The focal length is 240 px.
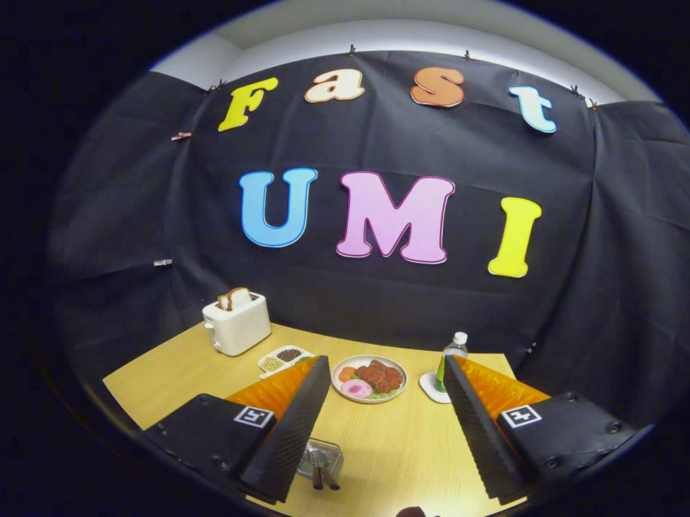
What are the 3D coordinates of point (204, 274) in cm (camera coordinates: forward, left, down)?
(99.7, 69.0, 7.8)

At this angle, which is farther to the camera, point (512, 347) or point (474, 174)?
point (512, 347)

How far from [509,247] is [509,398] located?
0.734 meters

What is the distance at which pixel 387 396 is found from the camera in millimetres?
455

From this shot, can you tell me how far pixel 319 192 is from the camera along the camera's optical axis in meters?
0.758

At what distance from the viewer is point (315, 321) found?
2.880 feet

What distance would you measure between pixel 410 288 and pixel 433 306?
0.367 feet

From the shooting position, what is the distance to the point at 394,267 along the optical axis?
2.455 ft

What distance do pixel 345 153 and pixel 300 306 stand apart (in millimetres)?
645

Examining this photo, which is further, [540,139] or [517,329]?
[517,329]

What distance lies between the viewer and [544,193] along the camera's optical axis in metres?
0.550

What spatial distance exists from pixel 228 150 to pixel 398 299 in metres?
0.983

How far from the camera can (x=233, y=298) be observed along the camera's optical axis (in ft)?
2.241

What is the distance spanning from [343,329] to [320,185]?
0.598 m

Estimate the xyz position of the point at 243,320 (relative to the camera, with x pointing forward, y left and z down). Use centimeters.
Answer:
(66.3, 32.4, 21.2)

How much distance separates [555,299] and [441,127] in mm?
829

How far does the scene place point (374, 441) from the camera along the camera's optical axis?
326 millimetres

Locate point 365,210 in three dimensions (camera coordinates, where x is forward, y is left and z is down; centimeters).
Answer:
(73.0, -6.1, -17.6)

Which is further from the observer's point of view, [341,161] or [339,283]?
[339,283]

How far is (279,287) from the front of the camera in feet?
2.902

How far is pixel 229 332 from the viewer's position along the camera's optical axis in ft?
1.996
